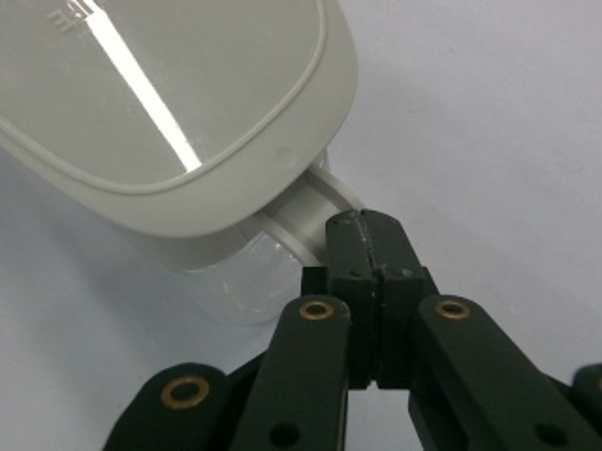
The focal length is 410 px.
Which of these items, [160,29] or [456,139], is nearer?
[160,29]

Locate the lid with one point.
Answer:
[143, 104]

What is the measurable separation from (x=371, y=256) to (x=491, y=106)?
0.178 metres

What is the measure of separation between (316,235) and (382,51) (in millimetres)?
195

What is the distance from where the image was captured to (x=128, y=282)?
0.210 metres

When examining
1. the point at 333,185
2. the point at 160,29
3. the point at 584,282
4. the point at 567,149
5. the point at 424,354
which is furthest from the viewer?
the point at 567,149

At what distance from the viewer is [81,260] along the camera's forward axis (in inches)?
8.74

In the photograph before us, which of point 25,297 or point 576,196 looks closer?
point 576,196

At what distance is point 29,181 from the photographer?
10.13 inches

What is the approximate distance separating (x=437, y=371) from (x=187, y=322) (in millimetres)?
152

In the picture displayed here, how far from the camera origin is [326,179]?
0.373 ft

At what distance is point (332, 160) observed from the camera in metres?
0.223

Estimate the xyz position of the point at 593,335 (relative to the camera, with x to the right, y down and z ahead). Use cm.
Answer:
(11.8, 4.4, 15.7)

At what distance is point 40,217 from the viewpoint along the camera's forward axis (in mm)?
242

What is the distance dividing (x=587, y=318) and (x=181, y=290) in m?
0.181

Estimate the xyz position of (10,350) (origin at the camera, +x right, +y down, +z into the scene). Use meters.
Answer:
(-0.139, 0.060, 0.204)

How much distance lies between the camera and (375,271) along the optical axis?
0.083 meters

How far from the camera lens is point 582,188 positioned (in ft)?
0.616
